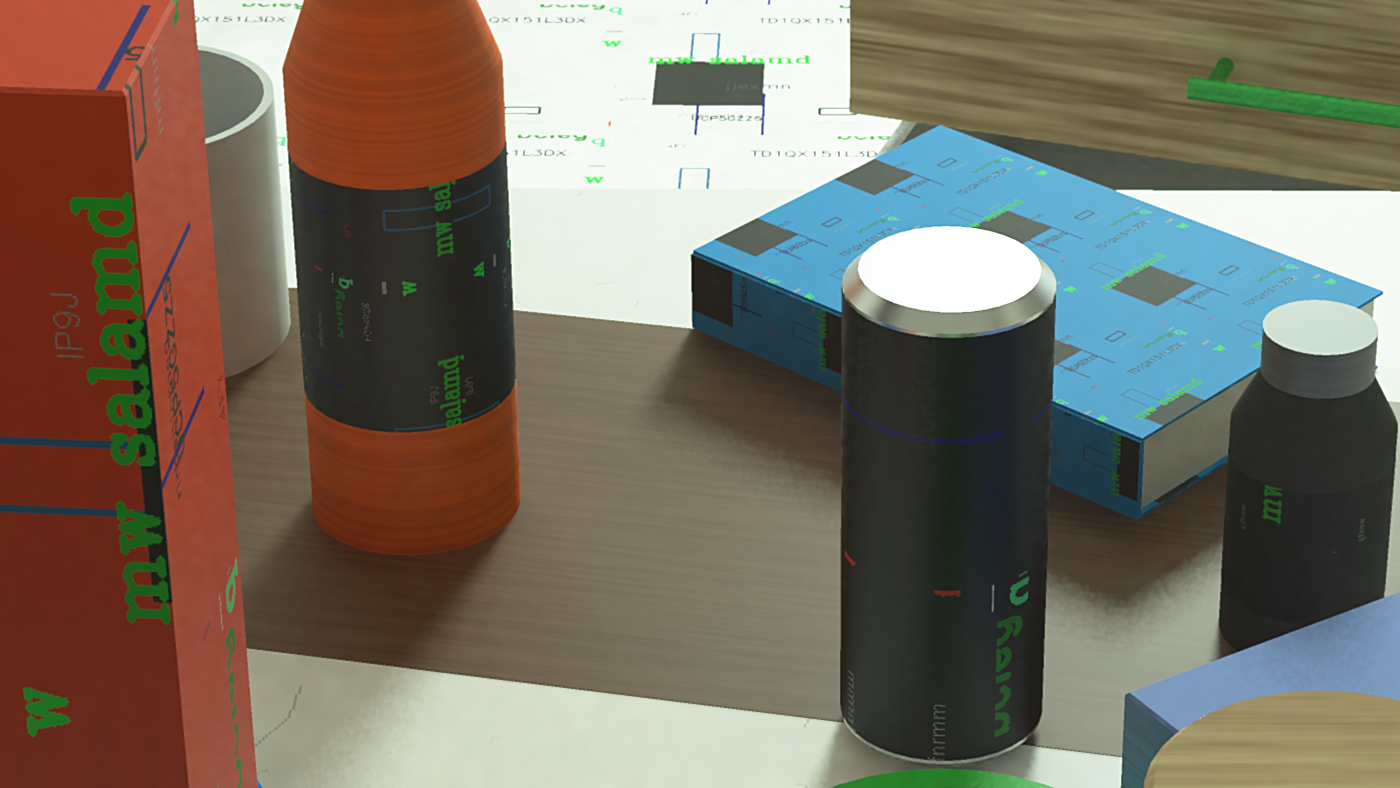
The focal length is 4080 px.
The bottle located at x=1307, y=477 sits 106.4 cm from the camera.
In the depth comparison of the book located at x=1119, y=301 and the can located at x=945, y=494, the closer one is the can.
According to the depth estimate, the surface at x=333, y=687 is 109.2 cm from the camera.
